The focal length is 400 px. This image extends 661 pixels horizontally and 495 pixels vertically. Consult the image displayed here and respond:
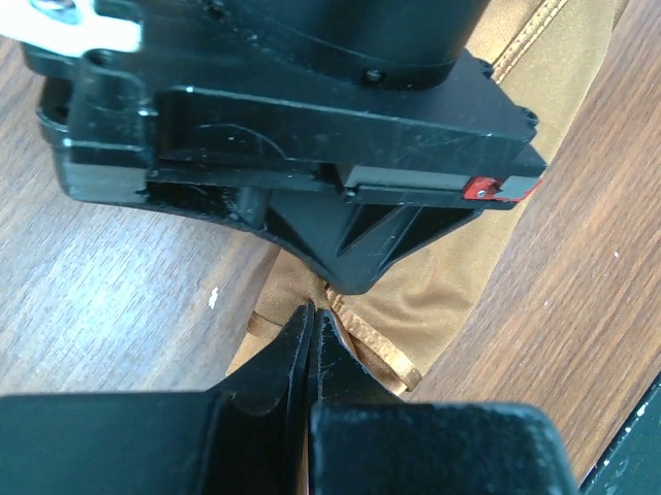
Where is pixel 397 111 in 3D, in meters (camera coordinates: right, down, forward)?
(0.010, -0.023, 0.066)

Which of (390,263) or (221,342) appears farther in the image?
(221,342)

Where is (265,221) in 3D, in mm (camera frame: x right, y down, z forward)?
(-19, -8, 105)

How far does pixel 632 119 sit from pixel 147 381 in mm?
270

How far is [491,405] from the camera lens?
34 mm

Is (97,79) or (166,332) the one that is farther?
(166,332)

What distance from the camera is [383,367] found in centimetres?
16.3

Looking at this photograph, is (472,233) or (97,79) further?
(472,233)

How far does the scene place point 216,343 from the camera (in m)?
0.177

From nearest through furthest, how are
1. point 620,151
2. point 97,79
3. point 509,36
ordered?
point 97,79
point 509,36
point 620,151

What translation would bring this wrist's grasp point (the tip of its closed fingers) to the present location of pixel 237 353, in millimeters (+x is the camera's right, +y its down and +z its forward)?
(-36, 21, 28)

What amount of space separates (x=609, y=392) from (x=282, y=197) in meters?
0.223

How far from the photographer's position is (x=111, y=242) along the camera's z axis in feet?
0.540

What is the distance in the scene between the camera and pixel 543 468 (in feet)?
0.100

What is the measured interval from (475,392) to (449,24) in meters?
0.186

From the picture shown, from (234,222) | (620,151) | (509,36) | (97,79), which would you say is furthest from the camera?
(620,151)

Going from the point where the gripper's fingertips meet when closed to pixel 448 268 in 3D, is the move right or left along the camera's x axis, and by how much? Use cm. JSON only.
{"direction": "right", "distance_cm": 5.7}

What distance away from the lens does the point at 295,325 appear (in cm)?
12.1

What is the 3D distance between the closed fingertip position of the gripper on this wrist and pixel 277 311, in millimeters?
14

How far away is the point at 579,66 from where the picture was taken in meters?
0.177

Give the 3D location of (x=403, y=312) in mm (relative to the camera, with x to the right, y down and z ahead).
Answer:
(28, 26, 169)

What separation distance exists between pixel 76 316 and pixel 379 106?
0.160 metres

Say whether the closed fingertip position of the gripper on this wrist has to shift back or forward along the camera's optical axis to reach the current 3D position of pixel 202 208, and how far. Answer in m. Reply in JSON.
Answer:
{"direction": "back", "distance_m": 0.059}

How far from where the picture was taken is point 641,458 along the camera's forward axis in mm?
229

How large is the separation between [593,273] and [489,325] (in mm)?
66

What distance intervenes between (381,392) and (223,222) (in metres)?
0.051

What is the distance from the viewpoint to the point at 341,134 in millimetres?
64
